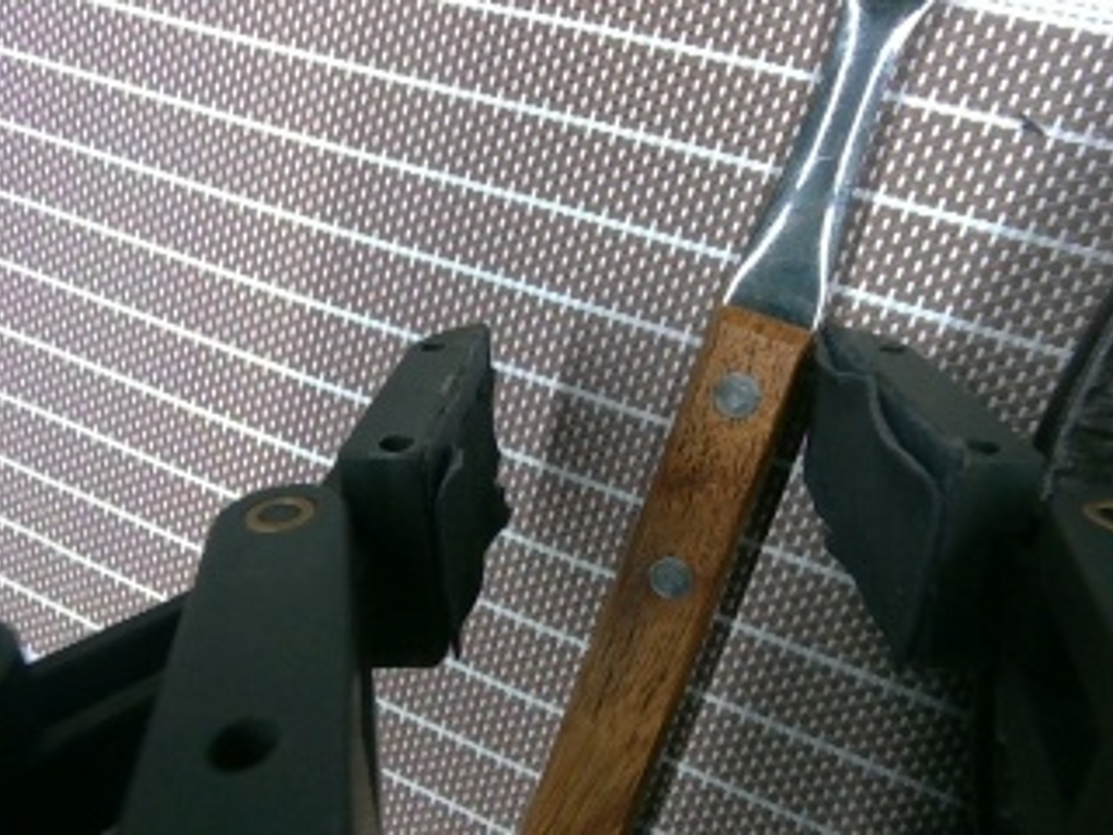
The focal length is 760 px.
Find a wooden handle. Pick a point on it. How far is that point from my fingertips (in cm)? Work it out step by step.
Where the fingertips would meet: pixel (669, 431), depth ≈ 11.2 cm
Wooden handle: pixel (648, 634), depth ≈ 10.8 cm
Ahead = object depth - fingertip depth = 10.8 - 11.2 = -0.4 cm
Right of the fingertips ≈ -0.3 cm
Down from the fingertips ≈ 2.9 cm
Straight-line distance = √(ahead² + right² + down²) = √((-0.4)² + (-0.3)² + 2.9²) = 2.9 cm
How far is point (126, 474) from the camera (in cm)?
14.6
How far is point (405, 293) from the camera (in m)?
0.12
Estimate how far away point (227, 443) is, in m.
0.14
